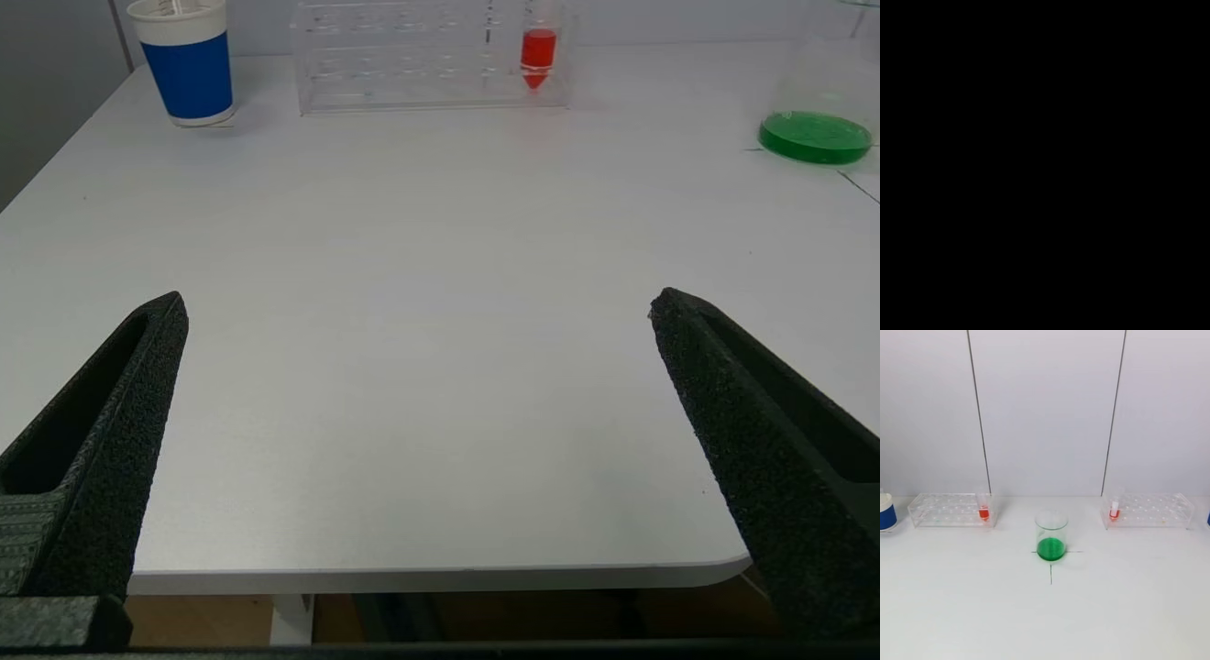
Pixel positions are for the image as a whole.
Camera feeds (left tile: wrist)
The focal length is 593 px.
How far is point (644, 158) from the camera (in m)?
0.440
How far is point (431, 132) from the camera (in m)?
0.487
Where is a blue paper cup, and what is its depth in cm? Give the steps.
Location: (188, 63)
Edges: (147, 65), (229, 59)
Span in the image = sqrt((229 - 147)^2 + (65 - 59)^2) = 82 px
Real span: about 6.6 cm
Distance = focal length * real span / span in the image = 593 * 6.6 / 82 = 47.7 cm
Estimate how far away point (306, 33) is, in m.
0.605
